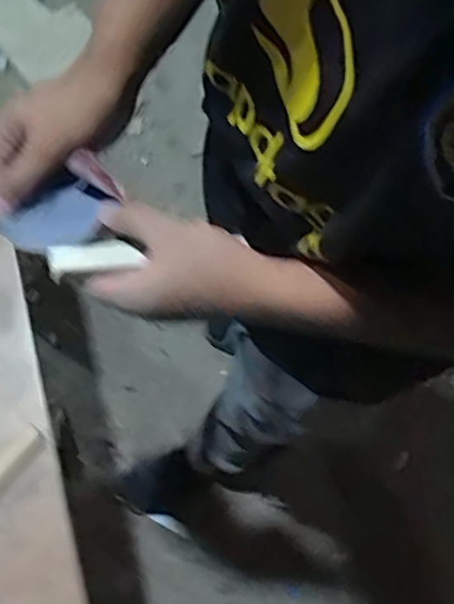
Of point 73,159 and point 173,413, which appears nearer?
point 73,159

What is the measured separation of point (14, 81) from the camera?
1.626 m

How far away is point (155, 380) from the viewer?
4.509 ft

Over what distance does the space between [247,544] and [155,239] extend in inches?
41.29

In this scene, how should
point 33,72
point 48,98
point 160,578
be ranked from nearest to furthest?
point 48,98
point 160,578
point 33,72

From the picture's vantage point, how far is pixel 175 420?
136.4 cm

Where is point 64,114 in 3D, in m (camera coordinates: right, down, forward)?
(-0.107, -0.124, 0.418)

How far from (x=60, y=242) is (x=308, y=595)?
110.7cm

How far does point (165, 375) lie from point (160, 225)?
995mm

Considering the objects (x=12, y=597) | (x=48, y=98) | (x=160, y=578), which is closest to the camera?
(x=48, y=98)

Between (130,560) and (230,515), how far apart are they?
0.223m

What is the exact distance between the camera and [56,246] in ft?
1.329

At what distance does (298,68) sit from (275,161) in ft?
0.207

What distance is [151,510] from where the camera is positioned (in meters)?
1.287

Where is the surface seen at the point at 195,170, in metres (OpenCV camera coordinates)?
(-0.035, -0.147, 0.707)

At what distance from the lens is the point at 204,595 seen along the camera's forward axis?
1.260m

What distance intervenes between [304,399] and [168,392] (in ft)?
2.381

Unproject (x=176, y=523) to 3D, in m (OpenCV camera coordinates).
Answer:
(-0.103, 0.453, 1.291)

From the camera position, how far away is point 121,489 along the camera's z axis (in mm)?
1287

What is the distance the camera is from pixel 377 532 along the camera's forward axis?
4.334 ft

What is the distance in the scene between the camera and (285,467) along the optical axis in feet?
4.481

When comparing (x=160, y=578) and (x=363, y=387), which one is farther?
(x=160, y=578)

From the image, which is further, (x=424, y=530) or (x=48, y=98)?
(x=424, y=530)
